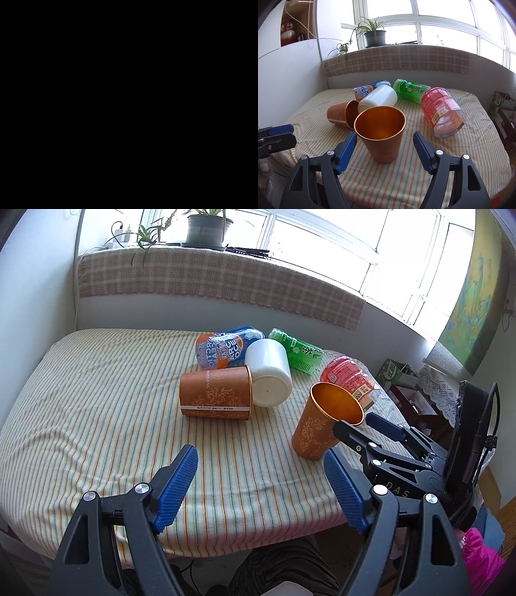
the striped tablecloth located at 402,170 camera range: 141 mm
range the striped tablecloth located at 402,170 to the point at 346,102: 184 mm
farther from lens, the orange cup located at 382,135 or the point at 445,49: the point at 445,49
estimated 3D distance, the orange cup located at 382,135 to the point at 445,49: 478 mm
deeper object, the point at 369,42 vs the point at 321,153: the point at 369,42
